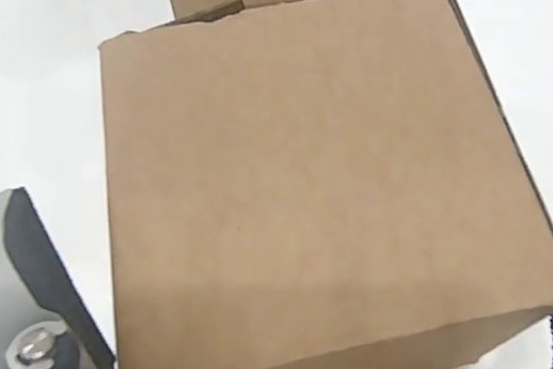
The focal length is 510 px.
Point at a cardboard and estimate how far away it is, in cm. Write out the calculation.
Position in the image: (329, 215)
Edges: (109, 217), (506, 125)
Apparent size = √((506 − 109)² + (217 − 125)²) = 408 px
Actual size ≈ 8.2 cm
Depth = focal length × actual size ÷ apparent size = 510 × 8.2 ÷ 408 = 10.2 cm
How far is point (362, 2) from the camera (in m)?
0.12
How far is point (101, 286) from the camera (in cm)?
17.6
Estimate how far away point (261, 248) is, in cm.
9.4
